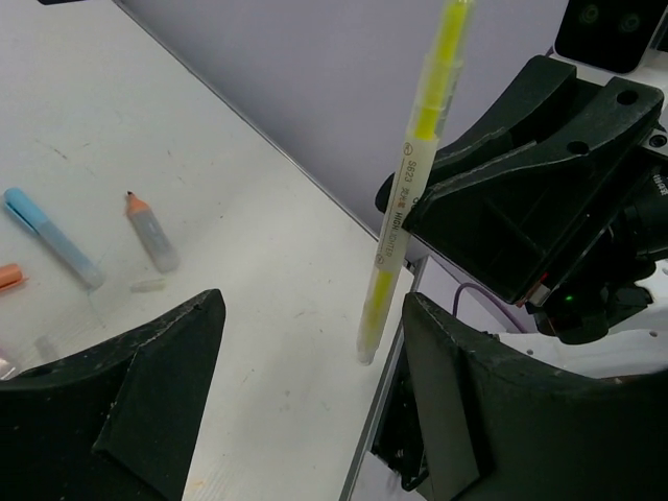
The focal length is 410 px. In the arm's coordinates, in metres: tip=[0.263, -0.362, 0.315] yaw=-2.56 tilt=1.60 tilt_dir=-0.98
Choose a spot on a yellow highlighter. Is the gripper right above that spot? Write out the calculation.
Yellow highlighter: at (444, 62)
Where the gripper would land: (114, 467)
Offset right in the image ≈ -0.016 m (as if seen from straight overhead; perspective puts the point's pixel right of the landing spot)
Offset up in the image ≈ 0.017 m
Image right, in the arm's axes = (cos(yaw), sin(yaw)) = (cos(-2.56), sin(-2.56)) = (-0.836, -0.549)
Image up, in the arm's axes = (-sin(yaw), cos(yaw)) = (0.549, -0.836)
Move = offset right × image right + offset up × image up = -0.016 × (-0.836, -0.549) + 0.017 × (0.549, -0.836) = (0.023, -0.005) m
Target = tip + move = (0.263, -0.362) + (0.023, -0.005) = (0.286, -0.367) m
Distance to move = √(0.023² + (-0.005)²) = 0.024 m
Lined up (within 0.02 m)? 0.024 ≥ 0.02, so no
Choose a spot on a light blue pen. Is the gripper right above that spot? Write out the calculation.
Light blue pen: at (22, 208)
Where the gripper would land: (114, 467)
Offset right in the image ≈ -0.152 m
Offset up in the image ≈ 0.192 m
Image right, in the arm's axes = (cos(yaw), sin(yaw)) = (cos(-2.56), sin(-2.56)) = (-0.836, -0.549)
Image up, in the arm's axes = (-sin(yaw), cos(yaw)) = (0.549, -0.836)
Move = offset right × image right + offset up × image up = -0.152 × (-0.836, -0.549) + 0.192 × (0.549, -0.836) = (0.232, -0.077) m
Target = tip + move = (0.263, -0.362) + (0.232, -0.077) = (0.495, -0.439) m
Distance to move = √(0.232² + (-0.077)²) = 0.244 m
Lined up (within 0.02 m)? 0.244 ≥ 0.02, so no
